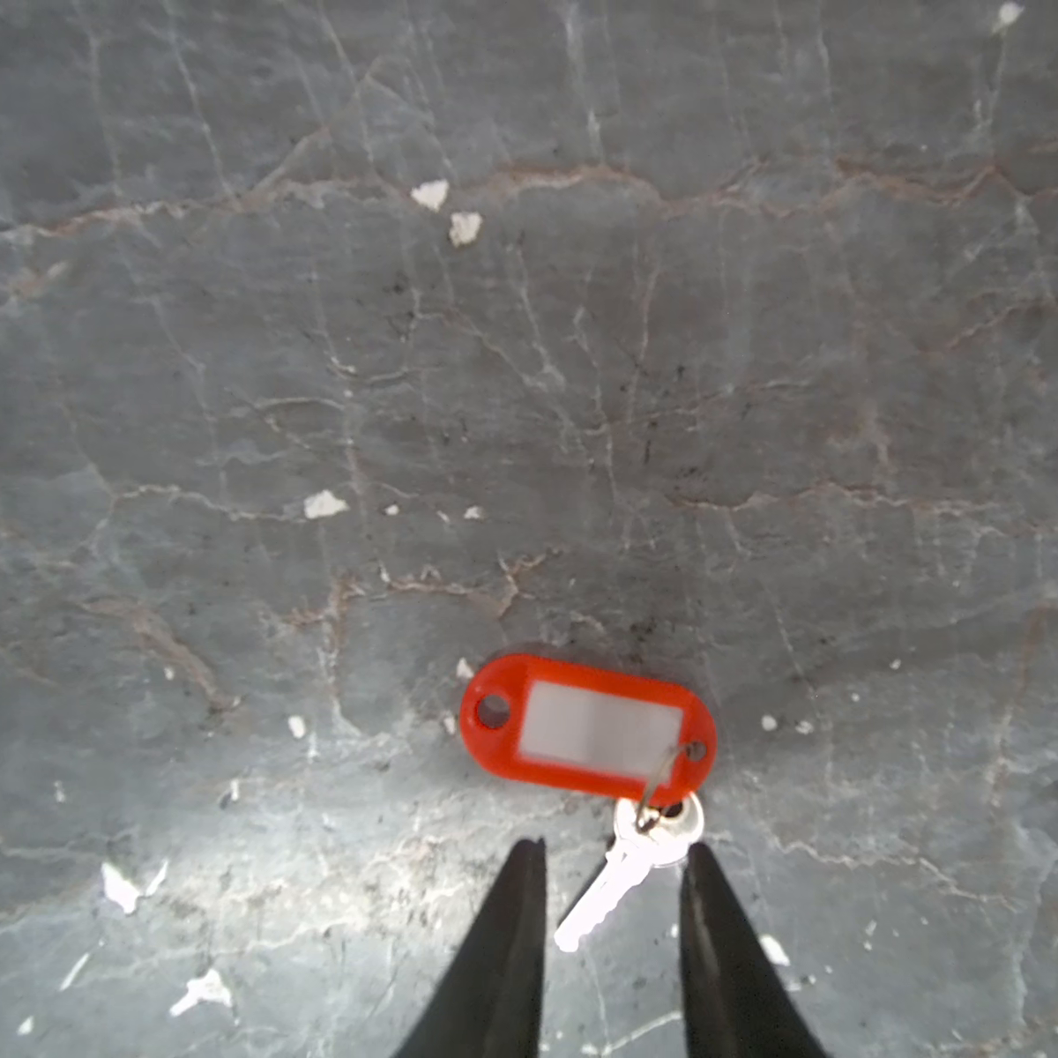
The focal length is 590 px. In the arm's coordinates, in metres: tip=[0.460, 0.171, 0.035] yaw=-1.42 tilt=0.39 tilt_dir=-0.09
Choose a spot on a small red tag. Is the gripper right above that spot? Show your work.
Small red tag: pixel (587, 728)
Going straight down, the gripper lands at: (596, 799)
Offset right in the picture: about -0.002 m
Offset up in the picture: about 0.012 m
Picture right, in the arm's axes = (cos(yaw), sin(yaw)) = (cos(-1.42), sin(-1.42)) = (0.150, -0.989)
Picture up, in the arm's axes = (-sin(yaw), cos(yaw)) = (0.989, 0.150)
Move = offset right * picture right + offset up * picture up = -0.002 * (0.150, -0.989) + 0.012 * (0.989, 0.150) = (0.012, 0.004) m
Goal = tip + move = (0.460, 0.171) + (0.012, 0.004) = (0.472, 0.175) m
Distance to move = sqrt(0.012^2 + 0.004^2) = 0.013 m
Lined up (within 0.02 m)? 0.013 < 0.02, so yes
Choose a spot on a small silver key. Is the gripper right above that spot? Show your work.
Small silver key: pixel (621, 880)
Going straight down, the gripper lands at: (596, 799)
Offset right in the picture: about 0.005 m
Offset up in the picture: about -0.018 m
Picture right, in the arm's axes = (cos(yaw), sin(yaw)) = (cos(-1.42), sin(-1.42)) = (0.150, -0.989)
Picture up, in the arm's axes = (-sin(yaw), cos(yaw)) = (0.989, 0.150)
Move = offset right * picture right + offset up * picture up = 0.005 * (0.150, -0.989) + (-0.018) * (0.989, 0.150) = (-0.017, -0.008) m
Goal = tip + move = (0.460, 0.171) + (-0.017, -0.008) = (0.443, 0.163) m
Distance to move = sqrt((-0.017)^2 + (-0.008)^2) = 0.019 m
Lined up (within 0.02 m)? 0.019 < 0.02, so yes
